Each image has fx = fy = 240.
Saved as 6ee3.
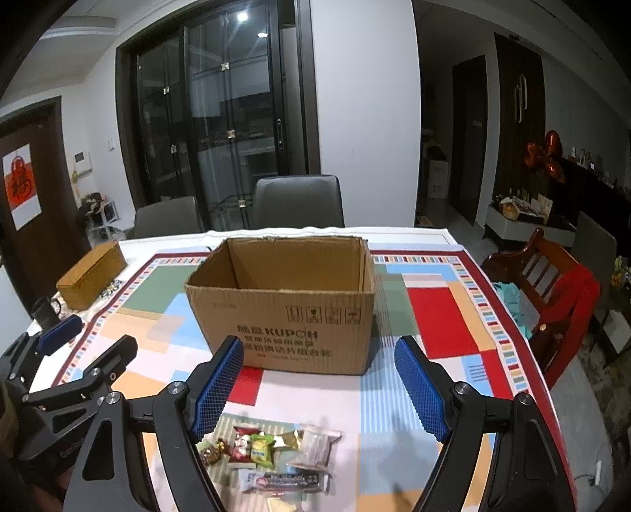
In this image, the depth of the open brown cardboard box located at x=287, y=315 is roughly 266 millimetres.
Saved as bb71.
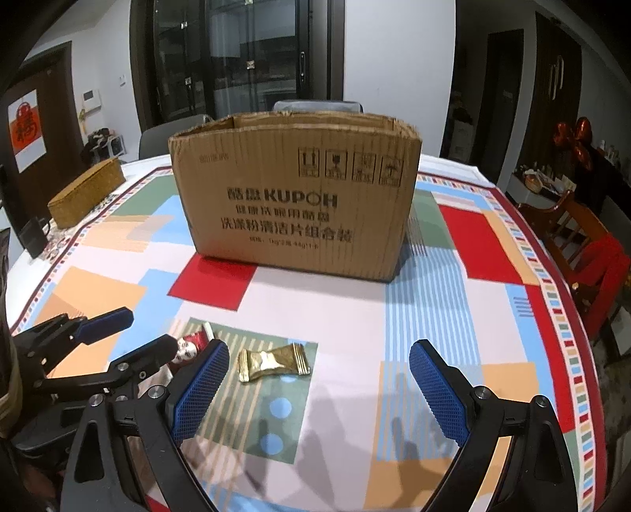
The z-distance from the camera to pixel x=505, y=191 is 1824 millimetres.
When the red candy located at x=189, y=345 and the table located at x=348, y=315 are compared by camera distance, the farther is the table.
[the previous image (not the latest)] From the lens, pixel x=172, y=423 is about 55 millimetres away.
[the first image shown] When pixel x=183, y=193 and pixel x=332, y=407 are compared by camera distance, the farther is pixel x=183, y=193.
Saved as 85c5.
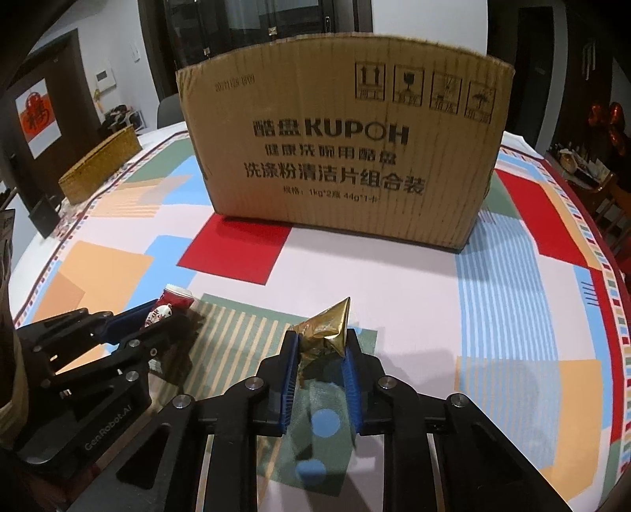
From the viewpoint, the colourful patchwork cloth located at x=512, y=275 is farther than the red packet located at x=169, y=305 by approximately 22 millimetres.
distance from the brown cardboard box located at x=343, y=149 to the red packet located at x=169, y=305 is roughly 153 millimetres
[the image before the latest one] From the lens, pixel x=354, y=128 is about 151 millimetres away.
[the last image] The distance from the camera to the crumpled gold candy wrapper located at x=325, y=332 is 105 millimetres.
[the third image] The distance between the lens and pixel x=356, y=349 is 100 millimetres.
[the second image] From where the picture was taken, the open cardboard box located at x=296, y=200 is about 201 millimetres away.
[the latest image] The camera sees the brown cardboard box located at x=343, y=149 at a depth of 140 millimetres.
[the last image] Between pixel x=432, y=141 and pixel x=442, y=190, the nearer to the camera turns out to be pixel x=432, y=141.
